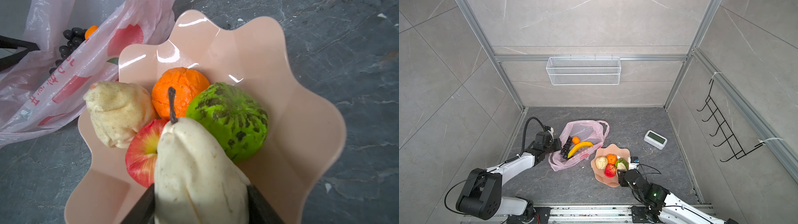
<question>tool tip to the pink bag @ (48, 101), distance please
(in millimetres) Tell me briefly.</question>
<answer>Estimated at 254 mm.</answer>
